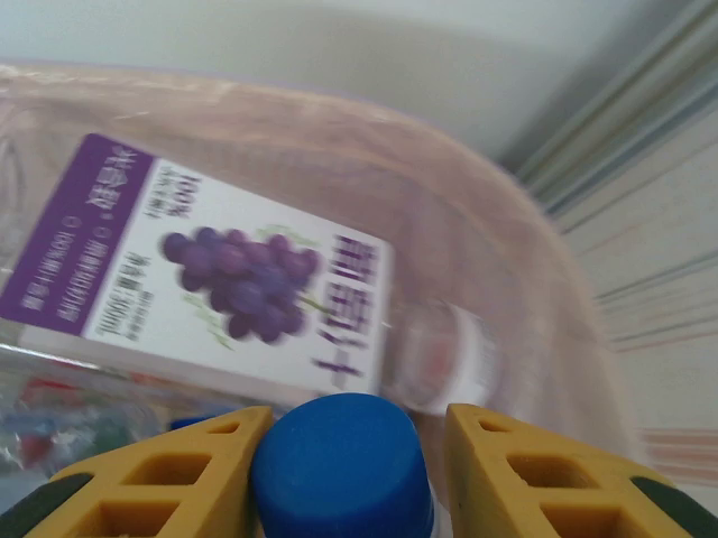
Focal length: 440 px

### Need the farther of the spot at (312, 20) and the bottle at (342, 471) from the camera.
The spot at (312, 20)

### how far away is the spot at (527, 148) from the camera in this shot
485 mm

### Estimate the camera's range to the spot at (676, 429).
289 mm

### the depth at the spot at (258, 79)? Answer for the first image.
428 mm

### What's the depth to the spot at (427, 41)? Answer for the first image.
374 mm

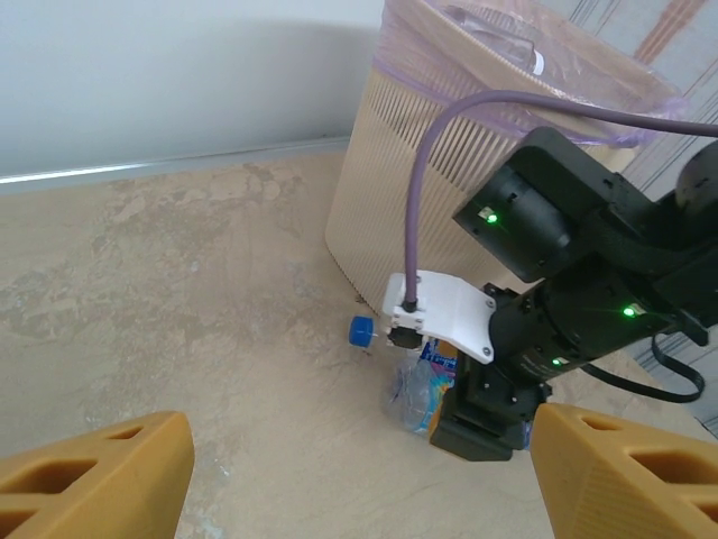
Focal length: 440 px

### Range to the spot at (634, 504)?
61 mm

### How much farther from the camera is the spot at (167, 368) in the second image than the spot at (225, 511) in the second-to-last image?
323 mm

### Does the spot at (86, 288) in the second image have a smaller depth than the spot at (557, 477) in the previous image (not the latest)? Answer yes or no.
No

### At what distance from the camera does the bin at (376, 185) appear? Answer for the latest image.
435 mm

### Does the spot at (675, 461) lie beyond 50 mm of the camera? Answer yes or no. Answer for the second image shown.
Yes

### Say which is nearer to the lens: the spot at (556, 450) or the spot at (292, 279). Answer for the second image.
The spot at (556, 450)

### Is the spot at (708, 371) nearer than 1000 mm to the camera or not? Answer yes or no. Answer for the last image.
Yes

